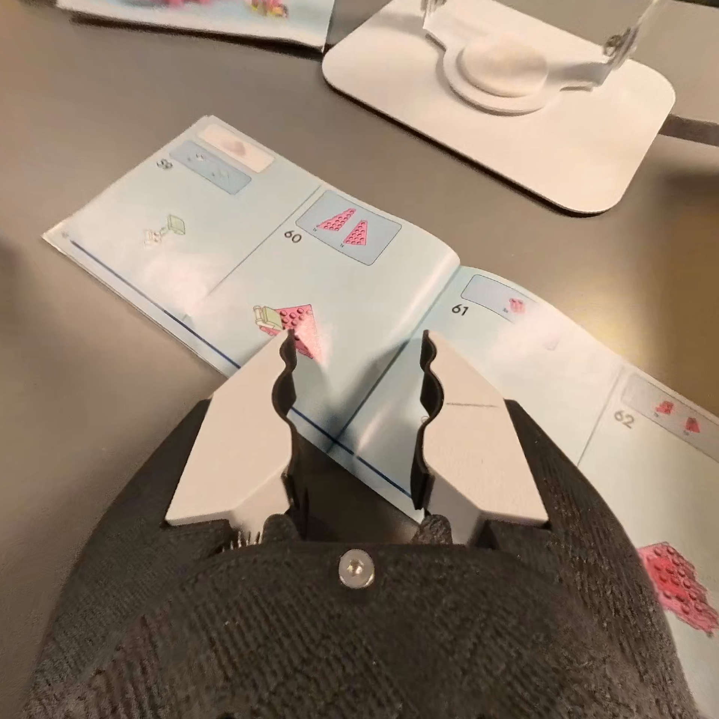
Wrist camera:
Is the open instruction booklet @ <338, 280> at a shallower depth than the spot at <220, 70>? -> yes
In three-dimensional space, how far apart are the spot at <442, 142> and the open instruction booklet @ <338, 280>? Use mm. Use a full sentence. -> The spot at <442, 142> and the open instruction booklet @ <338, 280> sit about 126 millimetres from each other.
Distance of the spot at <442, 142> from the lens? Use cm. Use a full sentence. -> The spot at <442, 142> sits 20 centimetres from the camera.
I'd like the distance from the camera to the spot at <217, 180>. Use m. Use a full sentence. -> The distance between the lens and the spot at <217, 180> is 0.18 metres.
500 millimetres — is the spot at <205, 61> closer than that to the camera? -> yes
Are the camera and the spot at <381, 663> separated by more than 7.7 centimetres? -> no
